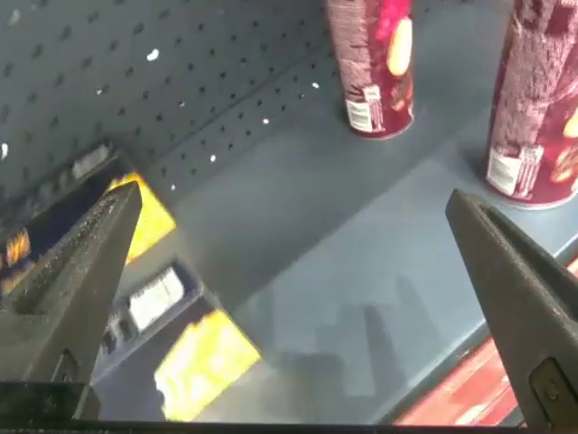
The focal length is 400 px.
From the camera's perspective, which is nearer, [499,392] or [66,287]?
[66,287]

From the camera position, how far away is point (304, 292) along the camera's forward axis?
0.30 m

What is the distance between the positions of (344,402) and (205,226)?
194 mm

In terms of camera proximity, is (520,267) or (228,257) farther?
(228,257)

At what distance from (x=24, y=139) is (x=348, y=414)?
289mm

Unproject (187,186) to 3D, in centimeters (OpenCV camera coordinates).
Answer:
(-10.1, -3.0, 38.5)

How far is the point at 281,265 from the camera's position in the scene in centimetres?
31.9

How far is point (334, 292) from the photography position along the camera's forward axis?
295 millimetres

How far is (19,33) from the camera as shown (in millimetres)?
241

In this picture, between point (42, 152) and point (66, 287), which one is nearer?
point (66, 287)

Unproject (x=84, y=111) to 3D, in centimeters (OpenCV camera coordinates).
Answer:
(-15.5, -8.0, 28.9)

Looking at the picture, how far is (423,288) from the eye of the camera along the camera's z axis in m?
0.28

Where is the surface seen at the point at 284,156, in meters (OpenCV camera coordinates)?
(-0.005, -0.061, 0.396)

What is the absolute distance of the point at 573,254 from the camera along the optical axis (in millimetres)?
280

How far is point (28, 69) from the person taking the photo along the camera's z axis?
252 millimetres

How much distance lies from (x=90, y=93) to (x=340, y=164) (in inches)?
8.65

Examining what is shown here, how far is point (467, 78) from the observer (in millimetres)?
421

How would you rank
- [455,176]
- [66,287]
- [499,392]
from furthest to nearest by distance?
[455,176] → [499,392] → [66,287]

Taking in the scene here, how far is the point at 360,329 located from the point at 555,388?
0.666ft

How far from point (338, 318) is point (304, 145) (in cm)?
18.8

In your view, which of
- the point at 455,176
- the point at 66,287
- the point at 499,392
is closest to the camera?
the point at 66,287

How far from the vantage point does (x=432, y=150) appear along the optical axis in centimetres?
36.4

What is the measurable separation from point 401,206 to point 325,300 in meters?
0.10
